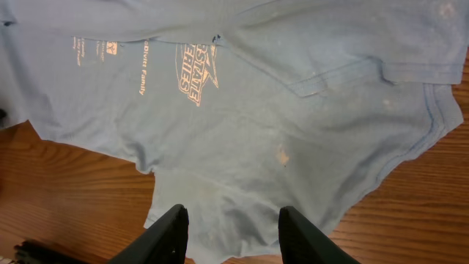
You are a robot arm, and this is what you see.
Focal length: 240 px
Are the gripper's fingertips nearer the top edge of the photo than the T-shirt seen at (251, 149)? No
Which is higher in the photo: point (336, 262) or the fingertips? The fingertips
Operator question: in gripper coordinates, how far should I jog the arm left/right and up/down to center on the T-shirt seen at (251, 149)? Right 0.8 inches / down 2.5 inches
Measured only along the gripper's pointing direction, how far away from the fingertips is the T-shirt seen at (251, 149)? 6.8 inches
